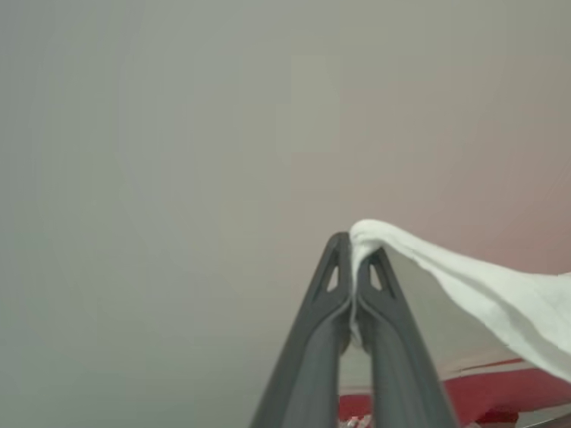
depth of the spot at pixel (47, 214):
353 millimeters
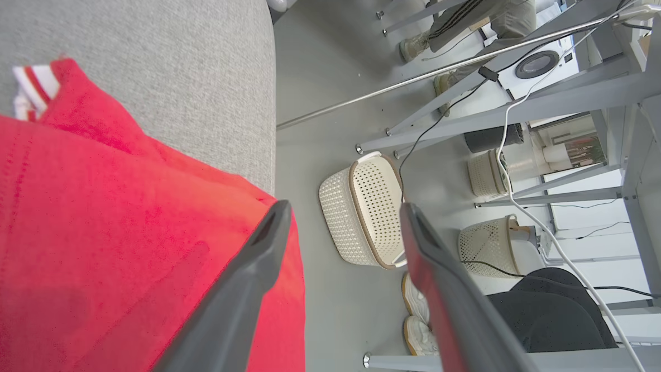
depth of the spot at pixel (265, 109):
270 millimeters
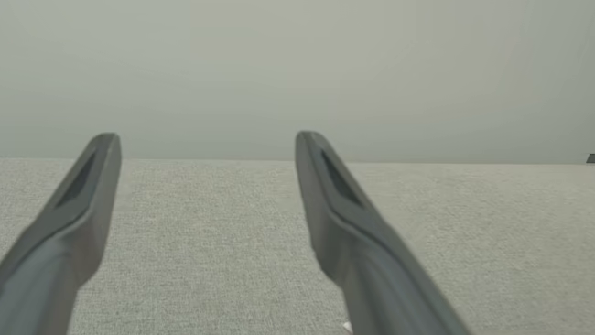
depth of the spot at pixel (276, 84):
711 millimeters
